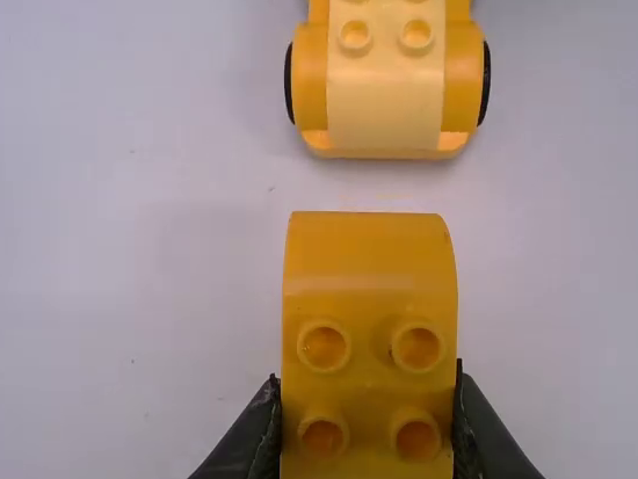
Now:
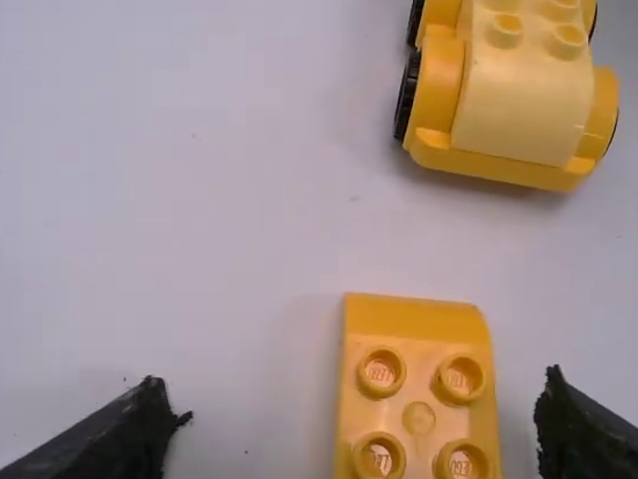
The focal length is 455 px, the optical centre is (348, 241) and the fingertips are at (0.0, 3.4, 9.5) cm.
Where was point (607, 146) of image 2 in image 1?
[481, 111]
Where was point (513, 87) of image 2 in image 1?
[369, 94]
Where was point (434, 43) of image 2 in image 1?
[302, 38]
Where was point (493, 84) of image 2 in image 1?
[350, 94]
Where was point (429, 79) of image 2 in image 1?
[302, 80]
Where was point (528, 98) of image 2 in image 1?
[384, 101]
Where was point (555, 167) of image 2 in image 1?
[427, 149]
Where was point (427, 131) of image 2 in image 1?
[309, 132]
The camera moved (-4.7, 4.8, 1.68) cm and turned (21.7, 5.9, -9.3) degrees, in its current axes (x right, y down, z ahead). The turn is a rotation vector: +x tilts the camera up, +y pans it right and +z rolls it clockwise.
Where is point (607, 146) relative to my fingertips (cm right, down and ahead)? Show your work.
Same point in image 1: (481, 111)
Lens distortion: small
Corrected for the turn = (481, 111) rotated by (-21.7, -5.9, 9.3) degrees = (433, 305)
Shift in x = 433 - 607 = -174 px
Pixels from centre = 433 - 348 = 85 px
Depth = (focal length * move right - pixels from centre * move ahead) / shift = (455 * (-4.7) - 85 * 1.68) / (-174) = (-2138.5 - 142.8) / (-174) = -2281.3 / (-174) = 13.1 cm
Right of the camera = (x - centre x) * depth / focal length = (607 - 348) * 13.1 / 455 = 7.5 cm
Down from the camera = (y - centre y) * depth / focal length = (146 - 241) * 13.1 / 455 = -2.7 cm
From the fingertips = (right, down, depth) - fingertips = (7.5, -2.7, 13.1) - (0.0, 3.4, 9.5) = (7.5, -6.1, 3.6) cm
Between the fingers? no
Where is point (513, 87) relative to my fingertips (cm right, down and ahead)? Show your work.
Same point in image 1: (369, 94)
Lens distortion: small
Corrected for the turn = (369, 94) rotated by (-21.7, -5.9, 9.3) degrees = (331, 272)
Shift in y = 272 - 87 = 185 px
Pixels from centre = 272 - 241 = 31 px
Depth = (focal length * move down - pixels from centre * move ahead) / shift = (455 * 4.8 - 31 * 1.68) / 185 = (2184 - 52.08) / 185 = 2131.92 / 185 = 11.5 cm
Right of the camera = (x - centre x) * depth / focal length = (513 - 348) * 11.5 / 455 = 4.2 cm
Down from the camera = (y - centre y) * depth / focal length = (87 - 241) * 11.5 / 455 = -3.9 cm
From the fingertips = (right, down, depth) - fingertips = (4.2, -3.9, 11.5) - (0.0, 3.4, 9.5) = (4.2, -7.3, 2.0) cm
Between the fingers? no
